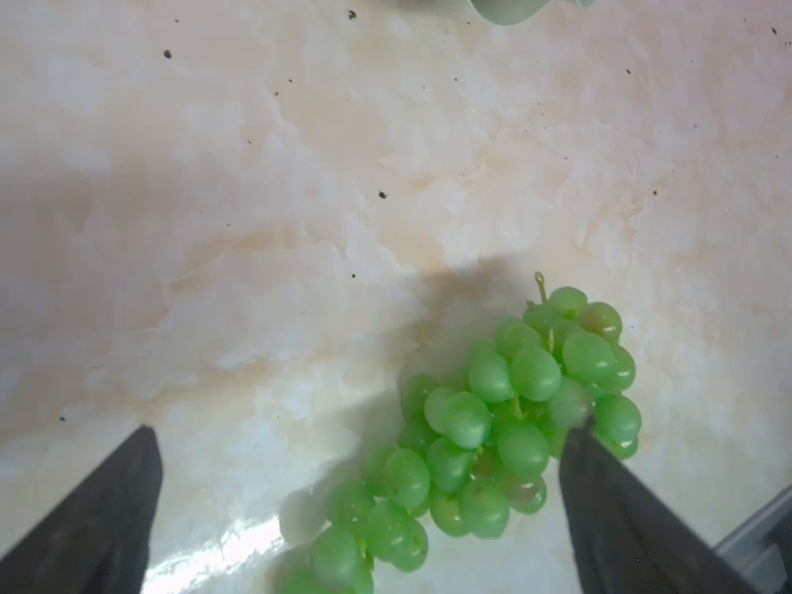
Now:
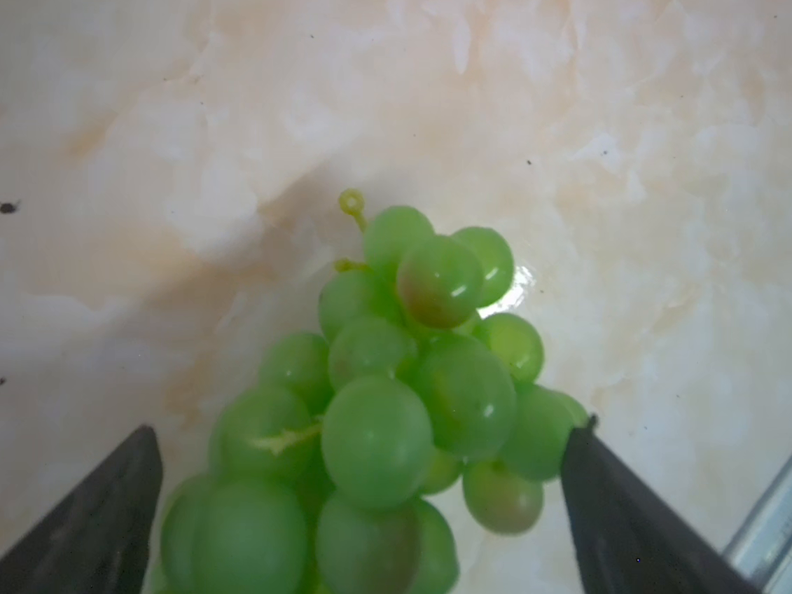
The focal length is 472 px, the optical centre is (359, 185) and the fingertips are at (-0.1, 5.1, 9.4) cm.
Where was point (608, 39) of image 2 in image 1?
[645, 269]
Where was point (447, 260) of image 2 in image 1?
[607, 313]
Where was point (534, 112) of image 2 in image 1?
[605, 285]
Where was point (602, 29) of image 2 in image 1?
[643, 262]
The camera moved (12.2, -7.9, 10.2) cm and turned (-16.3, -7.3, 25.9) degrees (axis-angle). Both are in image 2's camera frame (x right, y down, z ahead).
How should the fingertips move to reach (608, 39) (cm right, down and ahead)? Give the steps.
Match in image 1: (645, 269)
Lens distortion: small
With the camera's turn undone = (645, 269) rotated by (16.3, 7.3, -25.9) degrees = (721, -26)
Shift in x = 721 − 608 = 113 px
Pixels from centre = 721 − 359 = 362 px
Depth = (focal length × move right − pixels from centre × move ahead) ÷ shift = (472 × 12.2 − 362 × 10.2) ÷ 113 = (5758.4 − 3692.4) ÷ 113 = 2066 ÷ 113 = 18.3 cm
Right of the camera ≈ 9.7 cm
Down from the camera ≈ -5.3 cm
From the fingertips = (right, down, depth) − fingertips = (9.7, -5.3, 18.3) − (-0.1, 5.1, 9.4) = (9.8, -10.4, 8.9) cm
Between the fingers? no
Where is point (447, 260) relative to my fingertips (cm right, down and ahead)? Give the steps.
Match in image 1: (607, 313)
Lens distortion: small
With the camera's turn undone = (607, 313) rotated by (16.3, 7.3, -25.9) degrees = (691, 41)
Shift in x = 691 − 447 = 244 px
Pixels from centre = 691 − 359 = 332 px
Depth = (focal length × move right − pixels from centre × move ahead) ÷ shift = (472 × 12.2 − 332 × 10.2) ÷ 244 = (5758.4 − 3386.4) ÷ 244 = 2372 ÷ 244 = 9.7 cm
Right of the camera = (x − centre x) × depth ÷ focal length = (447 − 359) × 9.7 ÷ 472 = 1.8 cm
Down from the camera = (y − centre y) × depth ÷ focal length = (260 − 185) × 9.7 ÷ 472 = 1.5 cm
From the fingertips = (right, down, depth) − fingertips = (1.8, 1.5, 9.7) − (-0.1, 5.1, 9.4) = (1.9, -3.6, 0.3) cm
Between the fingers? no
